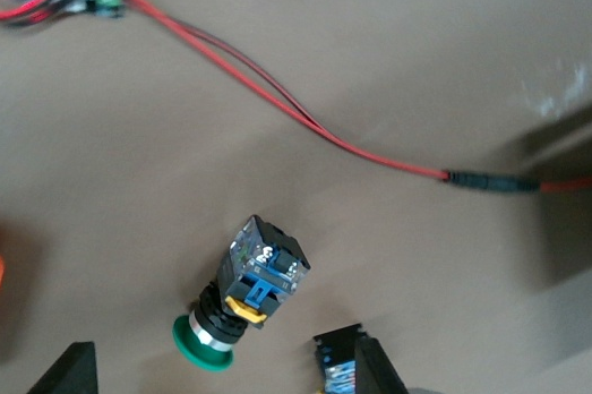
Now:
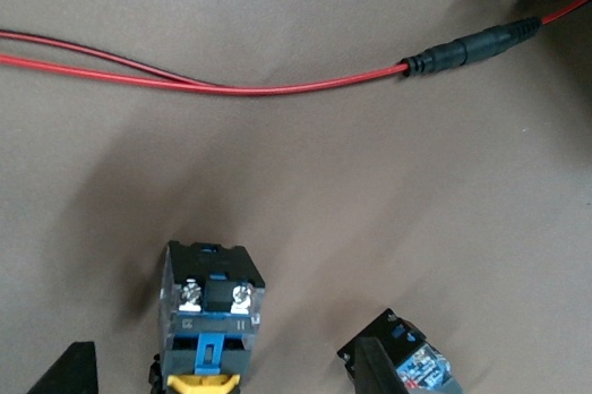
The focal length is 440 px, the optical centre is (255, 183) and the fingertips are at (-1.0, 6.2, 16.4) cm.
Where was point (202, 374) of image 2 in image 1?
[247, 304]
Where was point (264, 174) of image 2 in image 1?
[330, 201]
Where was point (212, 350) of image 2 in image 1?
[260, 292]
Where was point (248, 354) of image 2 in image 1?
[278, 306]
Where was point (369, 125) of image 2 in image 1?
[407, 200]
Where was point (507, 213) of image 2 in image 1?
[463, 297]
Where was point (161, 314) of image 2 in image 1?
[229, 258]
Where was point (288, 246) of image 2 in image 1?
[320, 251]
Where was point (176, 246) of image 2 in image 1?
[259, 219]
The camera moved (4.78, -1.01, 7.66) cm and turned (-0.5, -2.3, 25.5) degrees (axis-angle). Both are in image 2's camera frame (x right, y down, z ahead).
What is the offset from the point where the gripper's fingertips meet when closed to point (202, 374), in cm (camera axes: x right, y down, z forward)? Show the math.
In image 1: (247, 304)
Lens distortion: small
Without the rotation = (247, 304) rotated by (0.5, 2.3, -25.5) degrees = (316, 288)
Shift in x = 316 − 202 = 114 px
Pixels from centre = 316 − 255 = 61 px
Depth = (focal length × move right − pixels from centre × move ahead) / shift = (440 × 4.78 − 61 × 7.66) / 114 = (2103.2 − 467.26) / 114 = 1635.94 / 114 = 14.4 cm
Right of the camera = (x − centre x) × depth / focal length = (202 − 255) × 14.4 / 440 = -1.7 cm
Down from the camera = (y − centre y) × depth / focal length = (374 − 183) × 14.4 / 440 = 6.3 cm
Offset = (right, down, depth) − fingertips = (-1.7, 6.3, 14.4) − (-1.0, 6.2, 16.4) = (-0.7, 0.1, -2.0) cm
Is that point where the fingertips would close? yes
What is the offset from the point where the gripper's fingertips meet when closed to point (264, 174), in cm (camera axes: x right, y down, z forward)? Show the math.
In image 1: (330, 201)
Lens distortion: small
Without the rotation = (330, 201) rotated by (0.5, 2.3, -25.5) degrees = (347, 159)
Shift in x = 347 − 264 = 83 px
Pixels from centre = 347 − 255 = 92 px
Depth = (focal length × move right − pixels from centre × move ahead) / shift = (440 × 4.78 − 92 × 7.66) / 83 = (2103.2 − 704.72) / 83 = 1398.48 / 83 = 16.8 cm
Right of the camera = (x − centre x) × depth / focal length = (264 − 255) × 16.8 / 440 = 0.3 cm
Down from the camera = (y − centre y) × depth / focal length = (174 − 183) × 16.8 / 440 = -0.3 cm
Offset = (right, down, depth) − fingertips = (0.3, -0.3, 16.8) − (-1.0, 6.2, 16.4) = (1.3, -6.5, 0.4) cm
Is that point where the fingertips would close? no
